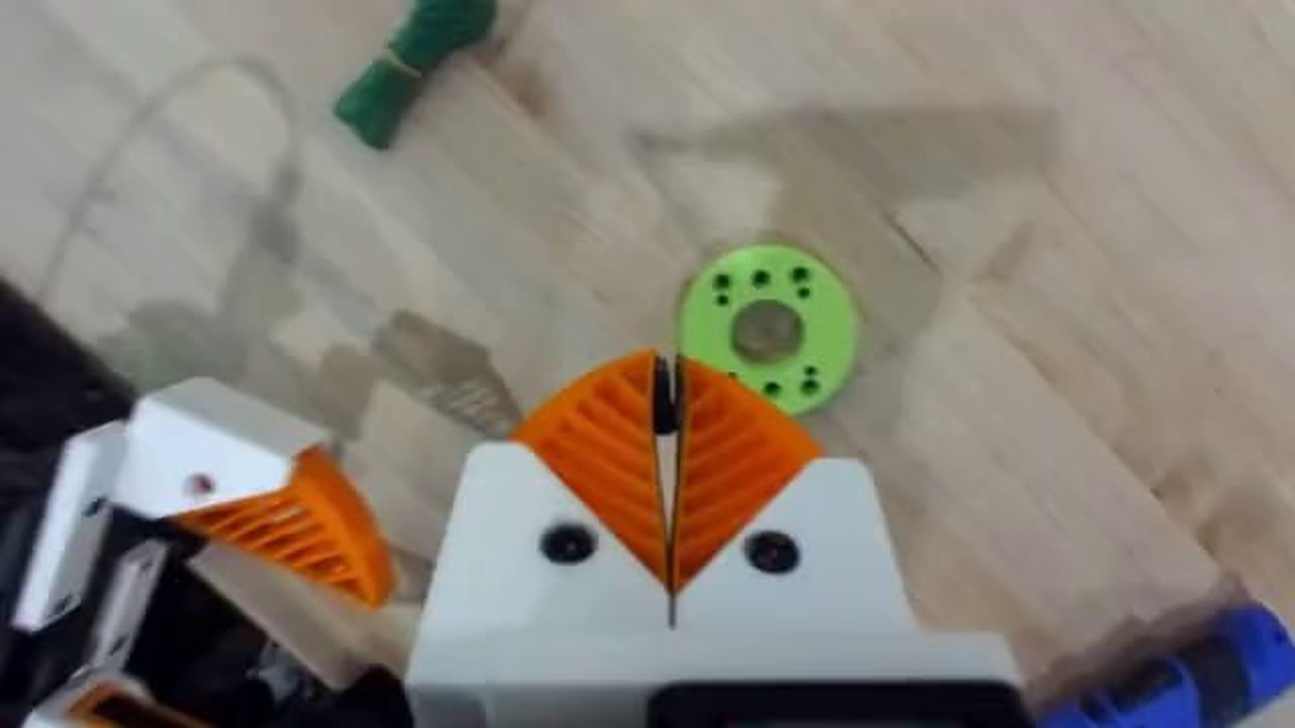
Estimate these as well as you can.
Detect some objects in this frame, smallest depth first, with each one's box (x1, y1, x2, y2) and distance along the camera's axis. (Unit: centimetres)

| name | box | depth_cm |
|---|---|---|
| green string bundle | [334, 0, 498, 150] | 36.2 |
| green plastic disc | [678, 245, 858, 415] | 38.4 |

